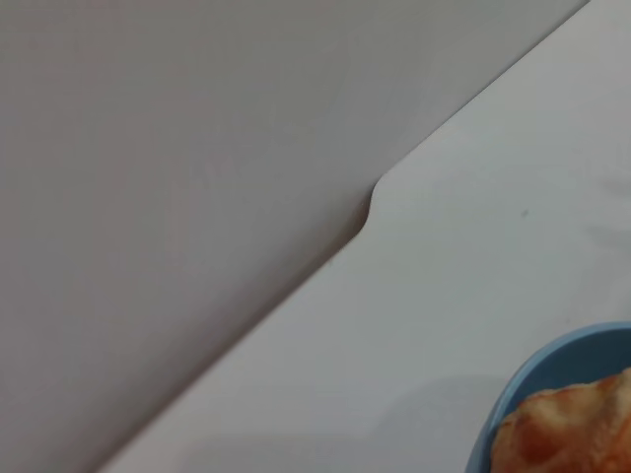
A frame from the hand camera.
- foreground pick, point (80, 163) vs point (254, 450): Point (80, 163)
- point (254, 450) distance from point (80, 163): 7.0 in
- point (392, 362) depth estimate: 14.0 in
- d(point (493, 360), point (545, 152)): 7.4 in
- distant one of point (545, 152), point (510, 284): Point (545, 152)
